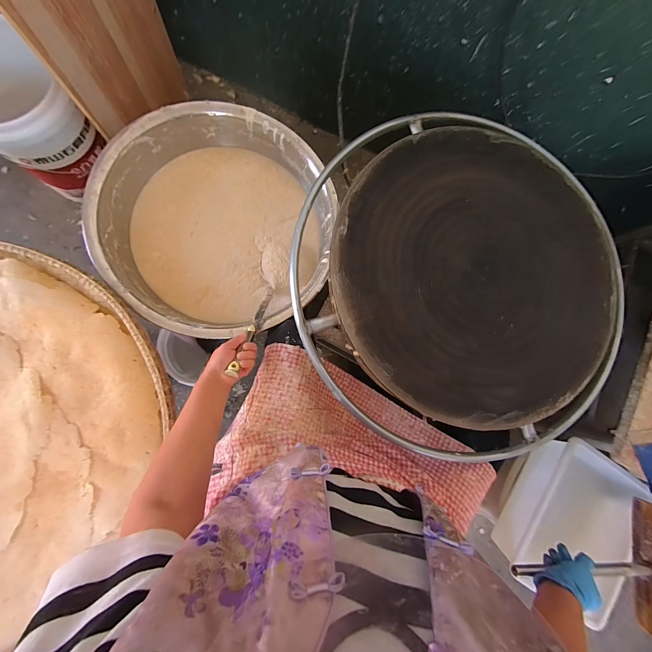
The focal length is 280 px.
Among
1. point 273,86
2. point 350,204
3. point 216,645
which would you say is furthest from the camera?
point 273,86

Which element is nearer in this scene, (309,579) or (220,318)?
(309,579)

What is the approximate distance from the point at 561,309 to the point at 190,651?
2.261 feet

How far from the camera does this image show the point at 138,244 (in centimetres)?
68.5

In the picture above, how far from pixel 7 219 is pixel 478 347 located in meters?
1.445

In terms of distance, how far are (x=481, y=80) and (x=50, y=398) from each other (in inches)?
50.76

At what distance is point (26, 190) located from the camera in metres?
0.898

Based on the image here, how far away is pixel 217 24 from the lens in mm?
887

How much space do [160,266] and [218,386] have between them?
403 millimetres

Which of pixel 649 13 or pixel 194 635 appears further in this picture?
pixel 649 13

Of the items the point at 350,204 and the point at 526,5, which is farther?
the point at 526,5

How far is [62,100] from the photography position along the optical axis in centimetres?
67.5

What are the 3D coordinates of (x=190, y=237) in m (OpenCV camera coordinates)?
(-0.350, -0.228, 0.710)

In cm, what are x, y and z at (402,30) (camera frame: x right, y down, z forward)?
(20.4, -78.5, 73.1)

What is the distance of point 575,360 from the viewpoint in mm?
524

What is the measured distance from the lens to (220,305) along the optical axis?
2.319 ft

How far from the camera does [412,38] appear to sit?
73.9cm

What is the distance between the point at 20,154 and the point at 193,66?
2.316 ft

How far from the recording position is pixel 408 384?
1.579 ft

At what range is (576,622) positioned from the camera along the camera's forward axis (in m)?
0.415

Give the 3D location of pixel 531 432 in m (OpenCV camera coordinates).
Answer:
(0.407, 0.210, 0.544)

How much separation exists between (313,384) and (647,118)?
112.7cm

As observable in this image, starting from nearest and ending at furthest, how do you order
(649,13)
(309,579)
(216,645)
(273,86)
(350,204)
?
(216,645) < (309,579) < (350,204) < (649,13) < (273,86)
